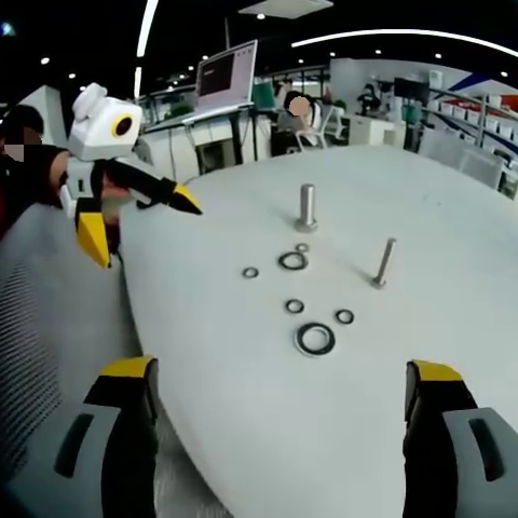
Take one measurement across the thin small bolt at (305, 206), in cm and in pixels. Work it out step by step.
Real span ≈ 6.7 cm
Edge pixels: (305, 183), (305, 232)
Apparent span = 232 − 183 = 49 px
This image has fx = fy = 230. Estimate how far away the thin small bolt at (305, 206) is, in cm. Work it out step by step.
Depth = focal length × real span ÷ apparent span = 230 × 6.7 ÷ 49 = 31.4 cm
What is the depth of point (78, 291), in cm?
25.2
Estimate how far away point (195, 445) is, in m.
0.12
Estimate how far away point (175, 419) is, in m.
0.13
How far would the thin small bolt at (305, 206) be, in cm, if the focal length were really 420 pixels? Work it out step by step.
Depth = focal length × real span ÷ apparent span = 420 × 6.7 ÷ 49 = 57.4 cm
